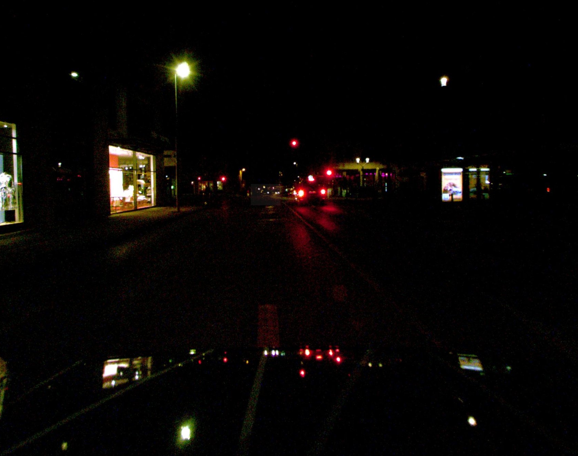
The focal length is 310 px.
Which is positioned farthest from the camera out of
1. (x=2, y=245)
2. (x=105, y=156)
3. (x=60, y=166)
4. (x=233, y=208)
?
(x=233, y=208)

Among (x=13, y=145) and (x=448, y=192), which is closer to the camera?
(x=13, y=145)

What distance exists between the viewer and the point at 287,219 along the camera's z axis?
50.2 ft

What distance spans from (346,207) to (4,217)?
17491 mm

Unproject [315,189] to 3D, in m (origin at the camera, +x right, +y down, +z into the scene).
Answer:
(1.91, -2.80, 22.19)

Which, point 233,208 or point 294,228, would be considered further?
point 233,208

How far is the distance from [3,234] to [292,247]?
349 inches

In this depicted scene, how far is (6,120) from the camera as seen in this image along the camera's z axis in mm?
8800

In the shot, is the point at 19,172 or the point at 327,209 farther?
the point at 327,209

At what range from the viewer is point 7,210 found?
369 inches

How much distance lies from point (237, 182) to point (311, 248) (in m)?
55.0

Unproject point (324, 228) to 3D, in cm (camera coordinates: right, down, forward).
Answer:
(135, -4, 1199)

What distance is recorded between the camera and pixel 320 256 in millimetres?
7262

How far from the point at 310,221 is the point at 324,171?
33.1m

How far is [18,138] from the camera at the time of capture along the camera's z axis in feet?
30.6

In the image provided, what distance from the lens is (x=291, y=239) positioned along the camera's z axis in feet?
31.6

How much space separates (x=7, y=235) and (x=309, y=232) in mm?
9552

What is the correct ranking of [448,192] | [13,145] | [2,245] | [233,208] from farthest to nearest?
[233,208] → [448,192] → [13,145] → [2,245]

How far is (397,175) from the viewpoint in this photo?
37.9 meters

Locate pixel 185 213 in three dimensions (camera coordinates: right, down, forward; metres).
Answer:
(-5.96, -0.87, 17.71)

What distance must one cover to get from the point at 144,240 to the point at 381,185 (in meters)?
33.2

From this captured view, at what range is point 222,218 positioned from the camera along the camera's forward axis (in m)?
16.2

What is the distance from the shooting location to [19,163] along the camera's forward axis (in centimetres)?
941
